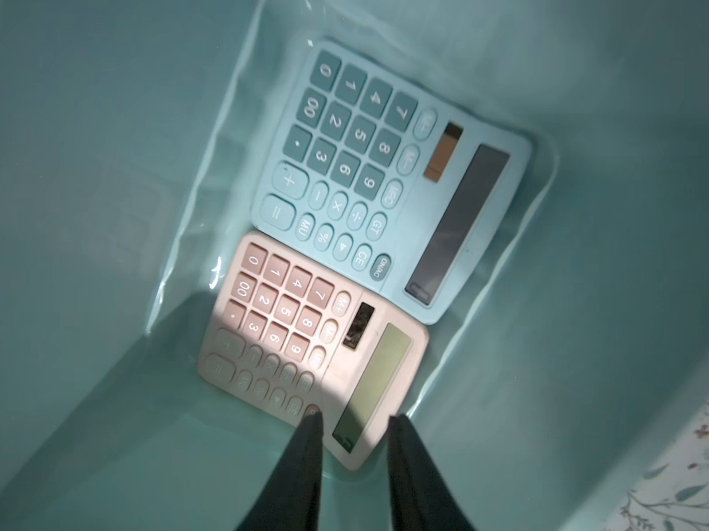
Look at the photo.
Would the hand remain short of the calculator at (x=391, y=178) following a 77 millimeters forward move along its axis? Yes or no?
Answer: yes
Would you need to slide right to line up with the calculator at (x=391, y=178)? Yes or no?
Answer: yes
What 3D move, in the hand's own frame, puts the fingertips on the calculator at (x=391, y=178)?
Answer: right: 18 millimeters, up: 48 millimeters, forward: 126 millimeters
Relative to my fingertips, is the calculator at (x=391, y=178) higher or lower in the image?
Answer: higher
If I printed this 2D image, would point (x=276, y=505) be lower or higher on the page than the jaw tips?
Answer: lower
